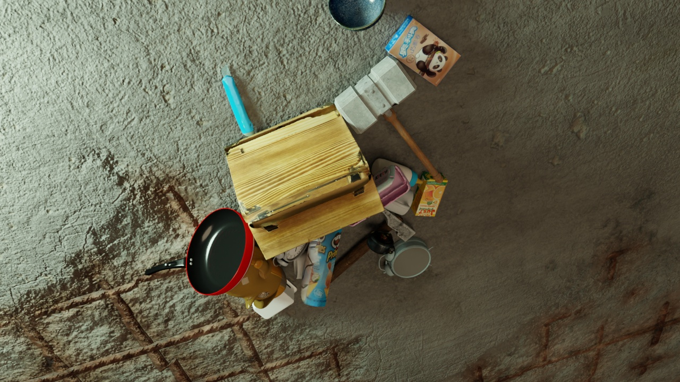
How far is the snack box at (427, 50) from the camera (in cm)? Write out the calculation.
Opposite edges: (395, 31), (449, 71)
Physical size across the line of sight ≈ 14.6 cm
Size in the image = √((449 - 395)² + (71 - 31)²) = 67 px
Focal length ≈ 490 px
Distance from the camera = focal length × physical size / size in the image = 490 × 14.6 / 67 = 106.8 cm
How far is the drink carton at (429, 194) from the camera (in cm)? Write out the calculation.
Opposite edges: (430, 173), (416, 216)
Physical size across the line of sight ≈ 12.0 cm
Size in the image = √((430 - 416)² + (216 - 173)²) = 45 px
Distance from the camera = focal length × physical size / size in the image = 490 × 12.0 / 45 = 130.7 cm
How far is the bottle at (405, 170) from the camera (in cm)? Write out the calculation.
Opposite edges: (372, 164), (418, 178)
Physical size across the line of sight ≈ 12.2 cm
Size in the image = √((418 - 372)² + (178 - 164)²) = 48 px
Distance from the camera = focal length × physical size / size in the image = 490 × 12.2 / 48 = 124.5 cm
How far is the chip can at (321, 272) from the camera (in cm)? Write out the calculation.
Opposite edges: (326, 234), (311, 306)
Physical size across the line of sight ≈ 18.9 cm
Size in the image = √((326 - 311)² + (306 - 234)²) = 74 px
Distance from the camera = focal length × physical size / size in the image = 490 × 18.9 / 74 = 125.1 cm
